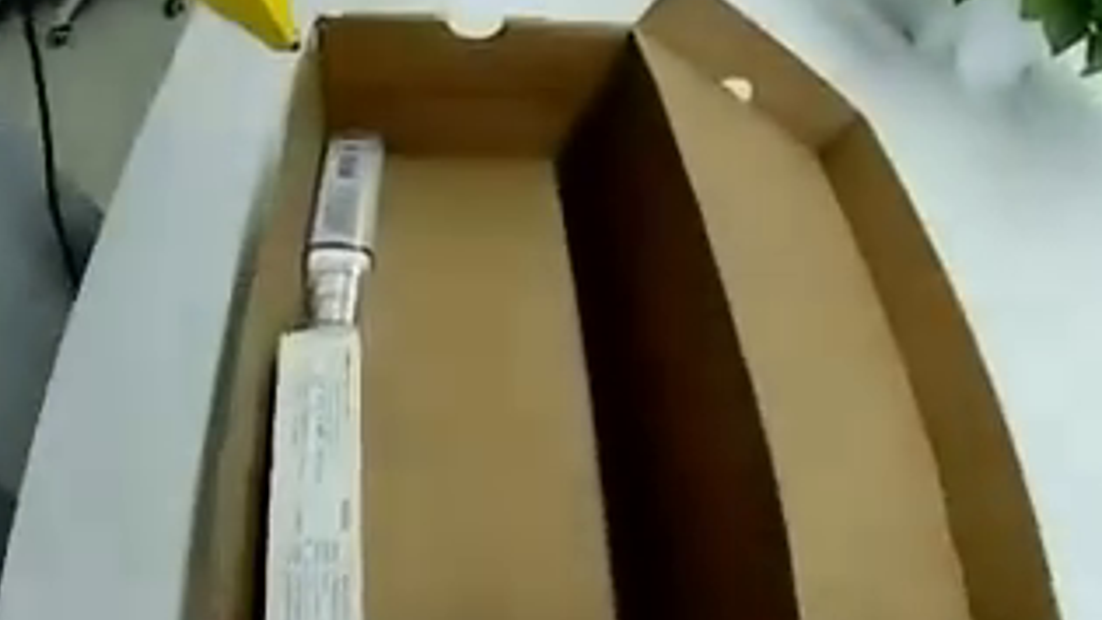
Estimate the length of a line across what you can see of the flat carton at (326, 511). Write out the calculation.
Physical size ~ 2.6 cm
Opposite edges: (271, 511), (358, 511)
Size in the image = 358 - 271 = 87 px
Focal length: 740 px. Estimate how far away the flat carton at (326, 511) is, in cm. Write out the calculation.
Depth = focal length * physical size / size in the image = 740 * 2.6 / 87 = 22.1 cm
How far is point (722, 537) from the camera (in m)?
0.22
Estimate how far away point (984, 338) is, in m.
0.35
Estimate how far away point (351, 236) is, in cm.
31.5
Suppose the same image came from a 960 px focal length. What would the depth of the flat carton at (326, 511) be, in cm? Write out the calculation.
Depth = focal length * physical size / size in the image = 960 * 2.6 / 87 = 28.7 cm
